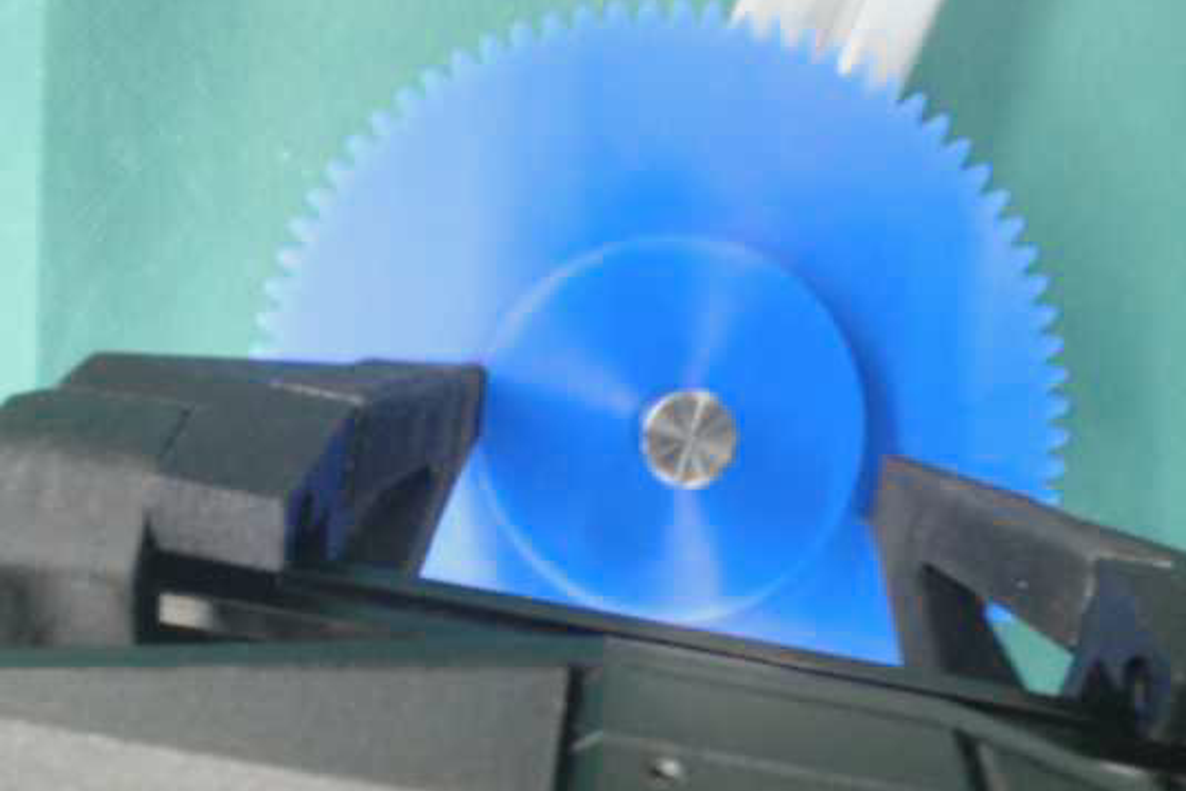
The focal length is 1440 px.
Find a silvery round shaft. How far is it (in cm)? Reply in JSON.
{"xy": [686, 435], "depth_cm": 17.5}
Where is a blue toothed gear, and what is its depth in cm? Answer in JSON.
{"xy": [668, 193], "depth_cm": 17.3}
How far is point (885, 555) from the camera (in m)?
0.177
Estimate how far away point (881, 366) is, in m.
0.178
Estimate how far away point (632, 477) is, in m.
0.176
